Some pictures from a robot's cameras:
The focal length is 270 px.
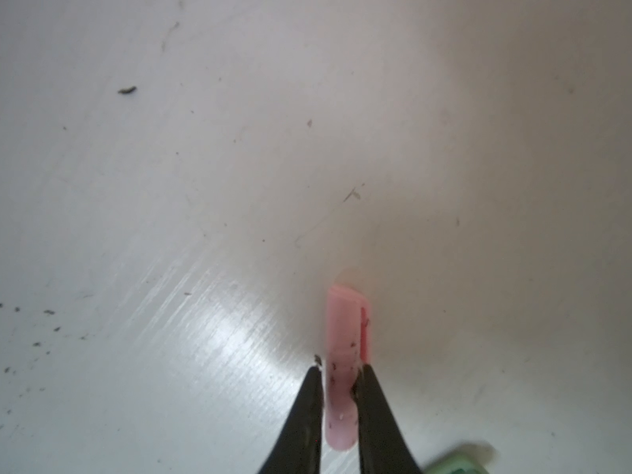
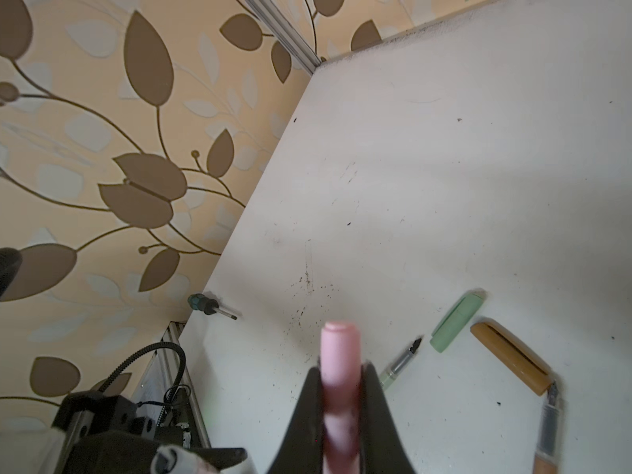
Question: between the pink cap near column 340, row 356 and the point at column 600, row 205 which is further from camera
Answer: The point at column 600, row 205.

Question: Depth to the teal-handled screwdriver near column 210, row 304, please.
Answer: 55.9 centimeters.

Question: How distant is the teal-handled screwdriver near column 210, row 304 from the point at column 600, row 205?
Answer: 58.9 centimeters.

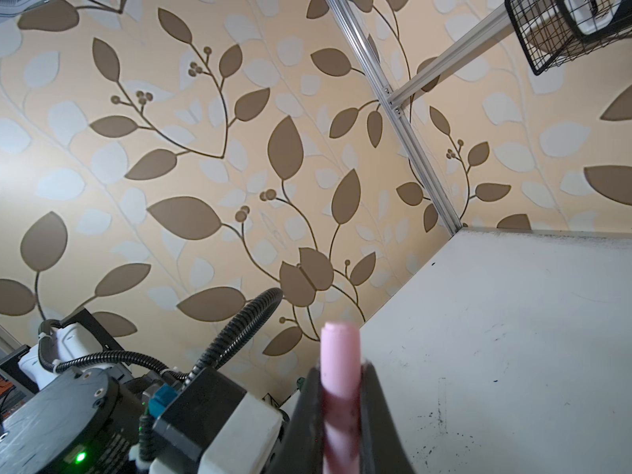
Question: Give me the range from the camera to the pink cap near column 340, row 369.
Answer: 8.1 centimeters.

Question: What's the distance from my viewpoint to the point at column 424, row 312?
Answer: 59.9 centimeters.

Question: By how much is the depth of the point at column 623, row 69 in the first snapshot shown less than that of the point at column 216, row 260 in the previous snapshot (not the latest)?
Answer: 64.9 centimeters.

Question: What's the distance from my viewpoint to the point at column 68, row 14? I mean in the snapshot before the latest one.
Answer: 48.7 centimeters.

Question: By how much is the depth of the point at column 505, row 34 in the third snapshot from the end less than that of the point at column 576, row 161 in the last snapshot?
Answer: 35.9 centimeters.

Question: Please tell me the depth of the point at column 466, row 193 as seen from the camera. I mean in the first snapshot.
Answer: 9.5 centimeters.

